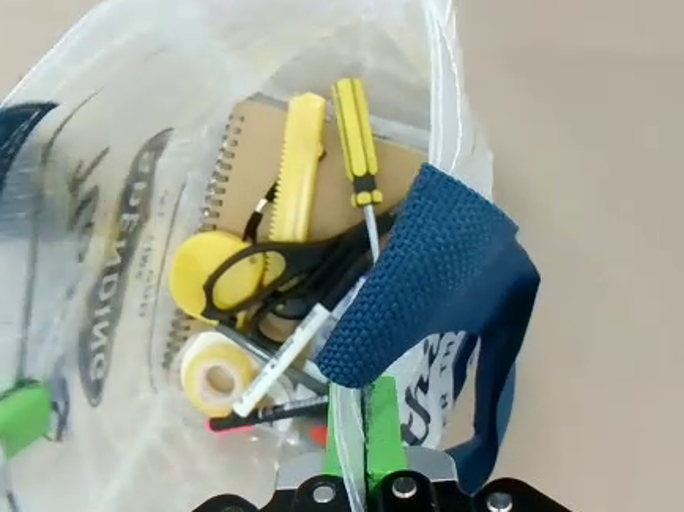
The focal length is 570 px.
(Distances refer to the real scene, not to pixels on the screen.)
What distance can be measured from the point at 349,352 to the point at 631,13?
0.37 m

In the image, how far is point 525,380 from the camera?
0.38 metres

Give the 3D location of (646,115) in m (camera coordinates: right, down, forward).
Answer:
(0.214, -0.100, 0.357)

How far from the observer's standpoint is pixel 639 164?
0.36 m

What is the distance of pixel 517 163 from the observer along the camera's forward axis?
37.6 cm

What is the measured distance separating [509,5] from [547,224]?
156 mm

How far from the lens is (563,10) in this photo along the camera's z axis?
1.192 feet

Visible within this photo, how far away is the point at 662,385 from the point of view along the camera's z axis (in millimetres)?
366

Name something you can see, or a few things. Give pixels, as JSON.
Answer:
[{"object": "shopping bag", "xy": [118, 213]}]

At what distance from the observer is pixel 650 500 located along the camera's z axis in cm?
37.0

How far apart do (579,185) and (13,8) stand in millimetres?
497

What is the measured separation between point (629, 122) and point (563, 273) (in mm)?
116

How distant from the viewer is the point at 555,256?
375mm

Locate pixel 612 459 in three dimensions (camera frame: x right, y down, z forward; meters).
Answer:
(0.202, 0.146, 0.375)

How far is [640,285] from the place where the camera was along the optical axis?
0.36 metres
